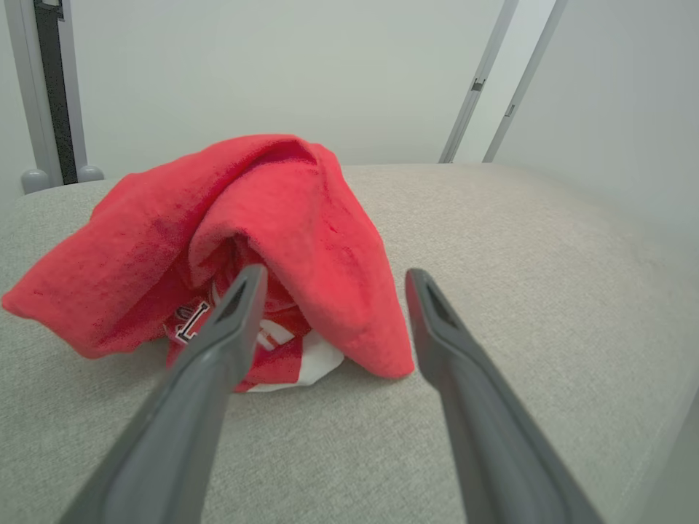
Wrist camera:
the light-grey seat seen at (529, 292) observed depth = 36 centimeters.
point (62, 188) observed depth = 36 centimeters.
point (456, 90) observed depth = 107 centimeters.
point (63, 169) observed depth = 58 centimeters.
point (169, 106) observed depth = 62 centimeters.
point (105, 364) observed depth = 20 centimeters.
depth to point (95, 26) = 49 centimeters.
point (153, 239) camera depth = 14 centimeters.
